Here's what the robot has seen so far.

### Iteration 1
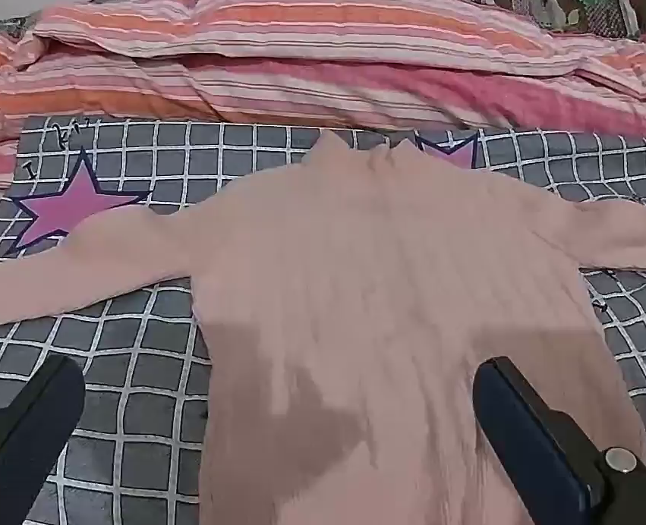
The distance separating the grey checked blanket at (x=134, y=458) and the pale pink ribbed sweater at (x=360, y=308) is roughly 9 inches.
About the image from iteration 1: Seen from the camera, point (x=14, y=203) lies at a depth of 20 inches.
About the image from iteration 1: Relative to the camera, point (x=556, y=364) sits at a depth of 13 inches.

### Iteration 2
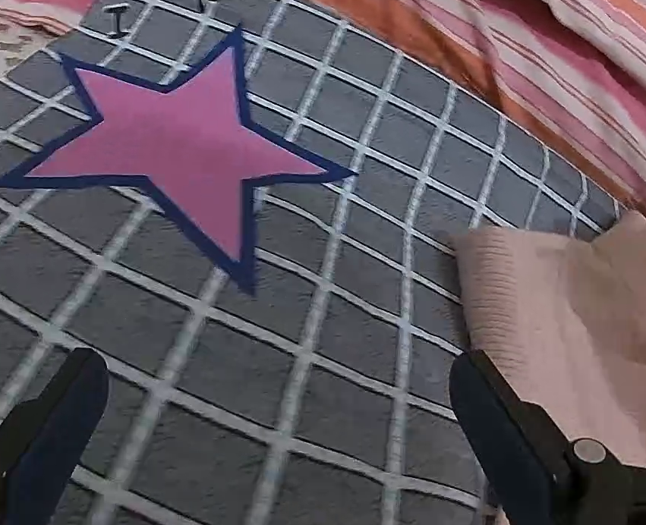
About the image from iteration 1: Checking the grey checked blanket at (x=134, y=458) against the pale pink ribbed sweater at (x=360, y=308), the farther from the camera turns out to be the pale pink ribbed sweater.
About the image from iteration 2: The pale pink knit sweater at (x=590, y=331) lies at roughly 10 inches from the camera.
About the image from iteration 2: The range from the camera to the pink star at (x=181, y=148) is 9 inches.
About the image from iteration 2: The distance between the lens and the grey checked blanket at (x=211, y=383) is 6 inches.
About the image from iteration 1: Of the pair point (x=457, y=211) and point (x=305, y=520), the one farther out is point (x=457, y=211).
